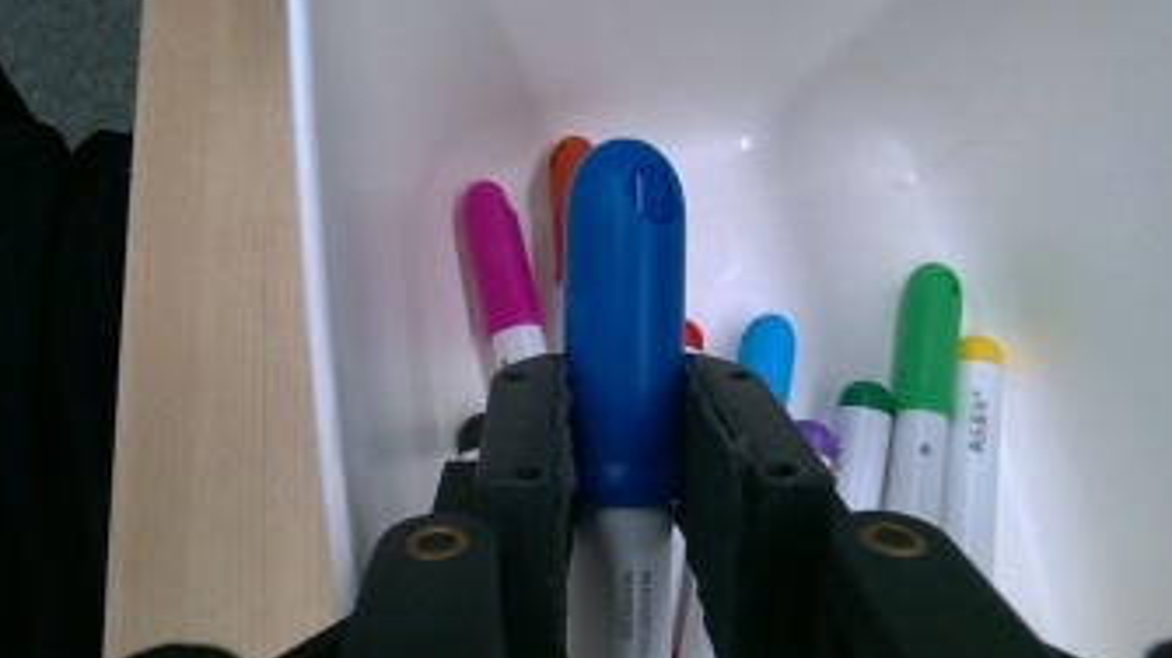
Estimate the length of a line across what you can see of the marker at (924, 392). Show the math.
True size ≈ 1.7 cm
Edges: (892, 390), (954, 395)
Size in pixels = √((954 - 892)² + (395 - 390)²) = 62 px
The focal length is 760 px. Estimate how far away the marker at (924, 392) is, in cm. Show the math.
Distance from the camera = focal length · true size / size in pixels = 760 · 1.7 / 62 = 20.8 cm
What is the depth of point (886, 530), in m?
0.07
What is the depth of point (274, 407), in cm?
21.8
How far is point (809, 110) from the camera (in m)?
0.23
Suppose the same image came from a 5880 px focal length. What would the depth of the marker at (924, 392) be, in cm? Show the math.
Distance from the camera = focal length · true size / size in pixels = 5880 · 1.7 / 62 = 161.2 cm
